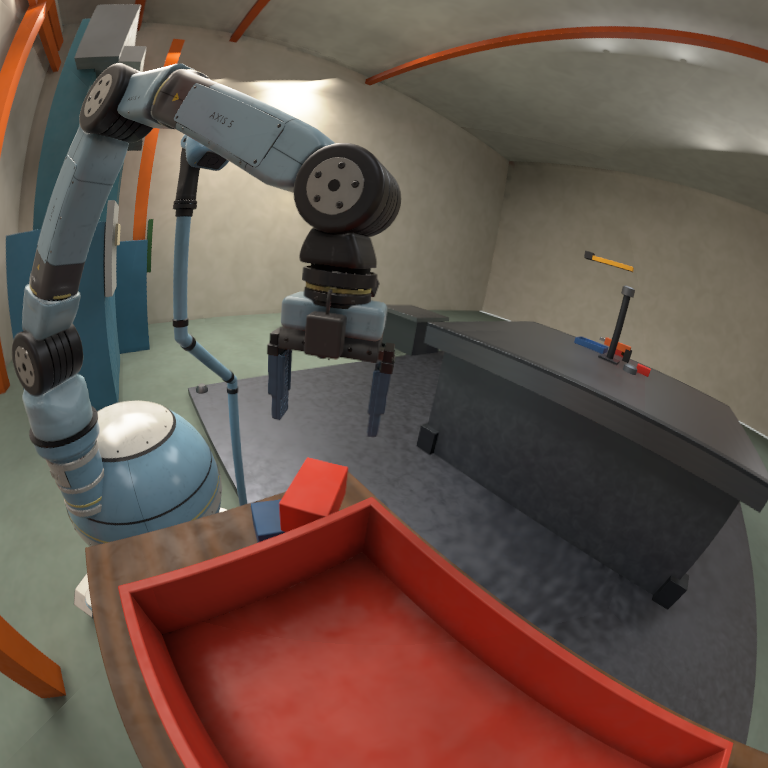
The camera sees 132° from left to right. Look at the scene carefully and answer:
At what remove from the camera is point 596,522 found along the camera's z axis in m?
1.289

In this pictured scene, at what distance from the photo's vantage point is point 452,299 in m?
8.072

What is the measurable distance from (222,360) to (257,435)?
1.518m

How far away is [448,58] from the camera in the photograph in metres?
3.012

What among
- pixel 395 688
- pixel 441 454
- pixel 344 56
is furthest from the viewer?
pixel 344 56

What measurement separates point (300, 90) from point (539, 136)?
4978 mm

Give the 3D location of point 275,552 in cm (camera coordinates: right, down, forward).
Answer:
(-10.2, 15.8, 27.3)

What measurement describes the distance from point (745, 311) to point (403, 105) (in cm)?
821.6

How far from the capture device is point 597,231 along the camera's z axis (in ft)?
20.347

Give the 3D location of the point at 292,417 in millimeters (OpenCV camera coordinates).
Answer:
(-624, 229, 2204)

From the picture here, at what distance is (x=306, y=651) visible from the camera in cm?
24.2

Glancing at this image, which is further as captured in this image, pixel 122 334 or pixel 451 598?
pixel 122 334

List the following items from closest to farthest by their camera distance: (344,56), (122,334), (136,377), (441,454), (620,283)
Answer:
(441,454), (136,377), (122,334), (344,56), (620,283)

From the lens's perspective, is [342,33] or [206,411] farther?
[342,33]

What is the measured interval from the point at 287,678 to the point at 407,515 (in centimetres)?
138.1

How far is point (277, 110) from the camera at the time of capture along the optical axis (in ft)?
0.727

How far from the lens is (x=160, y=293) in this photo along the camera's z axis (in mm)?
3807

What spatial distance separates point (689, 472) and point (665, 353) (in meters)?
6.863

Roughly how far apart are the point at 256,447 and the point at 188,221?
4.953 feet

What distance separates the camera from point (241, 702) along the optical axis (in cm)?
17.5

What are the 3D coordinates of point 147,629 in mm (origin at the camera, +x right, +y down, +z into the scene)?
(-196, 203, 171)

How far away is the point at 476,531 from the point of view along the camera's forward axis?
1.467m

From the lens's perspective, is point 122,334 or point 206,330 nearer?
point 122,334
